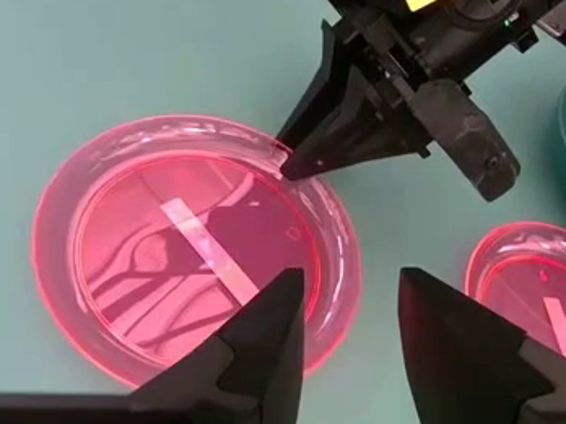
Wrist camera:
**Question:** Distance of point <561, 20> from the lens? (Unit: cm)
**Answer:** About 50.0cm.

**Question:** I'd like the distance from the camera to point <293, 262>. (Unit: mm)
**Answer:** About 269mm.

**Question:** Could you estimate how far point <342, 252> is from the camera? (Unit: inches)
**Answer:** About 10.9in.

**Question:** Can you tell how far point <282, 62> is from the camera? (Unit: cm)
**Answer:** About 35.8cm.

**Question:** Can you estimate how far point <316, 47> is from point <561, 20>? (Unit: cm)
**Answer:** About 28.6cm.

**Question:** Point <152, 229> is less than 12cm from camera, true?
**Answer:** No.

